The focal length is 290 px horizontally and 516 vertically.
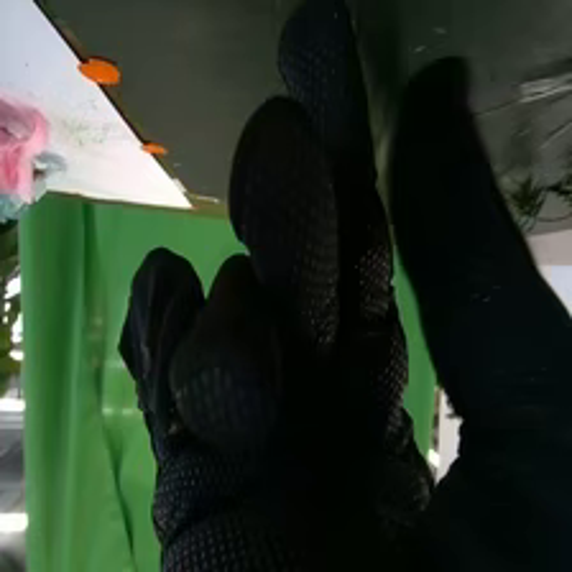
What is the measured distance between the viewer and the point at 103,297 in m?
1.20

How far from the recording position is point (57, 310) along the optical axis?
3.797ft

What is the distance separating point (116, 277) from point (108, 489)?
50.1cm

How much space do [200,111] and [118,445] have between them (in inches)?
51.21

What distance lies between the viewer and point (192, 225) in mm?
1209

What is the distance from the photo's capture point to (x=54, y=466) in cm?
115.0

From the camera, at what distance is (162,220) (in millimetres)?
1207

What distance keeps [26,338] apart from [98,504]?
1.517ft

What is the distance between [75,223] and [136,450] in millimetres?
590

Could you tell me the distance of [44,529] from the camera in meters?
1.14

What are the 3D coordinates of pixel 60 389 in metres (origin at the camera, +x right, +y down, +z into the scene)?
(-0.925, 0.240, 1.155)

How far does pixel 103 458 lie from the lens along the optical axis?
1.19m

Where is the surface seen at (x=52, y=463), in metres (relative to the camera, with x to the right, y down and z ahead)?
(-0.949, 0.406, 1.147)

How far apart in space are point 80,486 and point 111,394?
0.24 meters

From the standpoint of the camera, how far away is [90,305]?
3.905 ft

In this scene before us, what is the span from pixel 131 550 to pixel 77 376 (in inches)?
18.56

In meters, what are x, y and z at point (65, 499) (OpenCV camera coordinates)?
(-0.909, 0.493, 1.162)

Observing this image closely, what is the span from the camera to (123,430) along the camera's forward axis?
1206 millimetres
